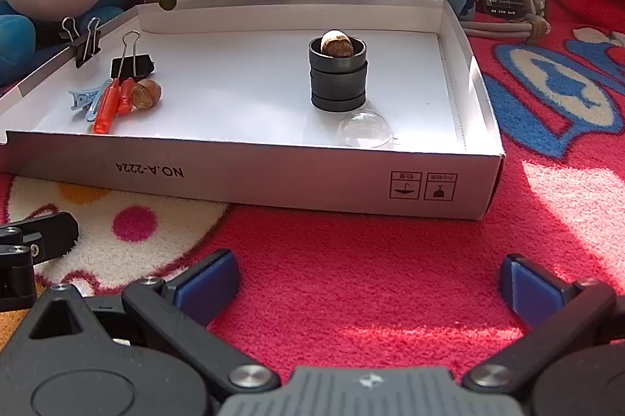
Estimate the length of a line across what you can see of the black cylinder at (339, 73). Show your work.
True span ≈ 3.2 cm
Edge pixels: (310, 75), (366, 73)
Span in the image = √((366 − 310)² + (75 − 73)²) = 56 px
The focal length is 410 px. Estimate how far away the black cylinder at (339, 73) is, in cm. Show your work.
Distance from the camera = focal length × true span ÷ span in the image = 410 × 3.2 ÷ 56 = 23.4 cm
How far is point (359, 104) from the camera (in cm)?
24.4
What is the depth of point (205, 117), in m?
0.232
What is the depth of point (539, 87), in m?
0.272
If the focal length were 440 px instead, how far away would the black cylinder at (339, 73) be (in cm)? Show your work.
Distance from the camera = focal length × true span ÷ span in the image = 440 × 3.2 ÷ 56 = 25.1 cm
